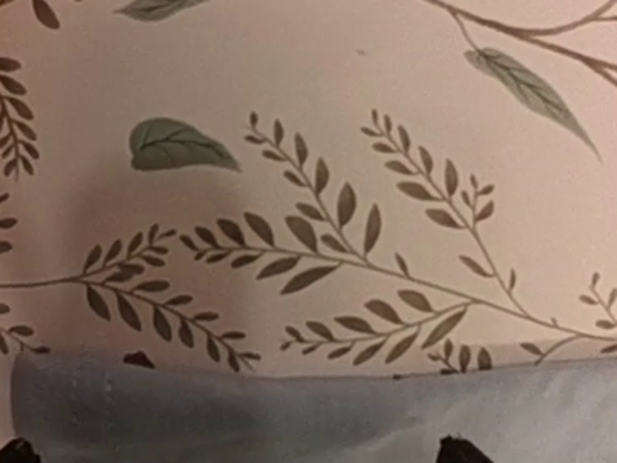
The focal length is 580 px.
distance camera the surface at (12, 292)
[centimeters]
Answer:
11.2
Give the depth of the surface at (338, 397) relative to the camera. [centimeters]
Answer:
12.0
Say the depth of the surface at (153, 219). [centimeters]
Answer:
11.6
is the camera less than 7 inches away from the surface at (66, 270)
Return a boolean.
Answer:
true
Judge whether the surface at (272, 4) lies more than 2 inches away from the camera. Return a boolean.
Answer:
true
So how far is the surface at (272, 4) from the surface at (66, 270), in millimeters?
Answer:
72
